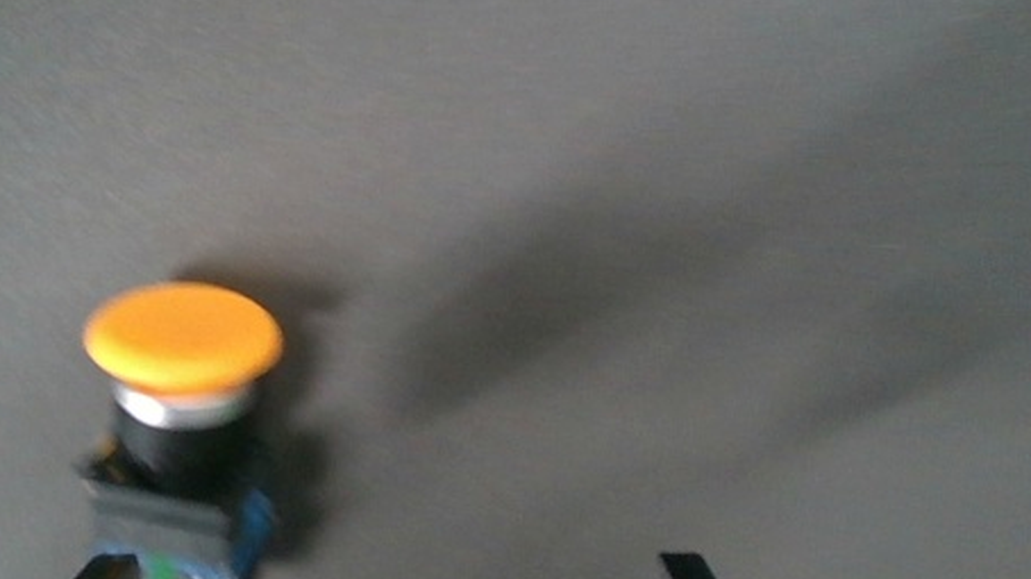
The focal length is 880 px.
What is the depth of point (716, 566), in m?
0.216
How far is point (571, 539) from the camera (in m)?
0.218
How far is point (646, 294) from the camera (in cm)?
19.6
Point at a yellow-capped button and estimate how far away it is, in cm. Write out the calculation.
Position in the image: (164, 339)
Opposite edges: (85, 339), (280, 339)
Size in pixels = 280 - 85 = 195 px
Real size ≈ 4.0 cm
Distance from the camera = focal length * real size / size in pixels = 880 * 4.0 / 195 = 18.1 cm
